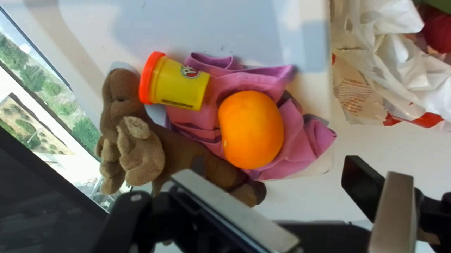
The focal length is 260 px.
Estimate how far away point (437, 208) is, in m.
0.113
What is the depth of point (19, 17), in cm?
23.5
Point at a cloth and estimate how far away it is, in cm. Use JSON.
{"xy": [246, 79], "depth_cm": 24.6}
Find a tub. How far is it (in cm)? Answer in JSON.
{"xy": [178, 83], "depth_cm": 23.0}
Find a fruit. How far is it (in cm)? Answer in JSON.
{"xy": [250, 130], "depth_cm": 22.3}
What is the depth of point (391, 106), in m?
0.406
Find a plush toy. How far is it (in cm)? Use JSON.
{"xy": [184, 151], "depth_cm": 26.3}
